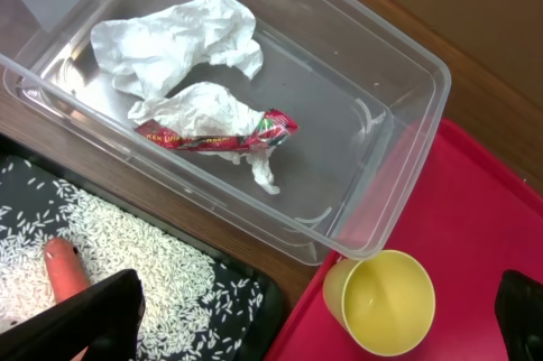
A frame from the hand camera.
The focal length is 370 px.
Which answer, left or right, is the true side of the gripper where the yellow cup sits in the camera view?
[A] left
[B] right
B
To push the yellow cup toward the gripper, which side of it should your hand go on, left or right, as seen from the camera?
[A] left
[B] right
B
